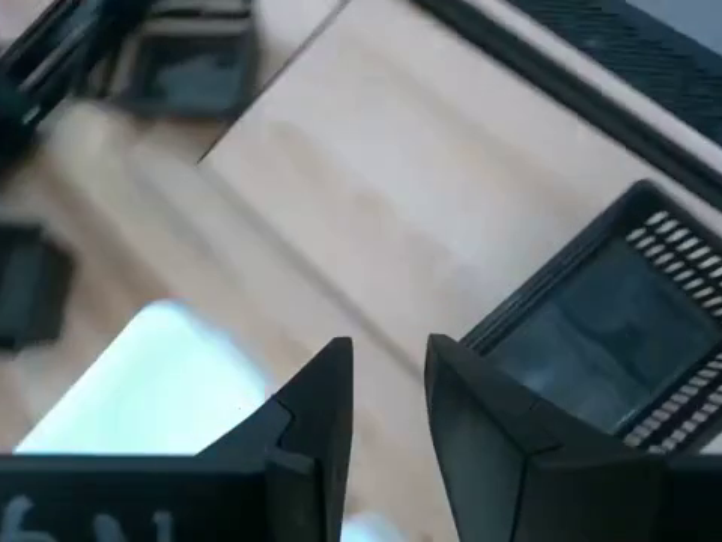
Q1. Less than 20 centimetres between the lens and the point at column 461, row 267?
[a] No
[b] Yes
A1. a

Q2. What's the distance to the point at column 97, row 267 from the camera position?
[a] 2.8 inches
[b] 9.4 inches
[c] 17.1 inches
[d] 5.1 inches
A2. c

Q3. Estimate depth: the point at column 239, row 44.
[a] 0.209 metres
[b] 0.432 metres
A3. b

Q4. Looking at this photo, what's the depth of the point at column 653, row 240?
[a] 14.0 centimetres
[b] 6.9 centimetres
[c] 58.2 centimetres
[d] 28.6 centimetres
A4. d

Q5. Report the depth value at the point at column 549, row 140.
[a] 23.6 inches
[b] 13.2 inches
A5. b

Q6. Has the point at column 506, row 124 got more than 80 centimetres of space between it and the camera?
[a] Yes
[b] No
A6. b

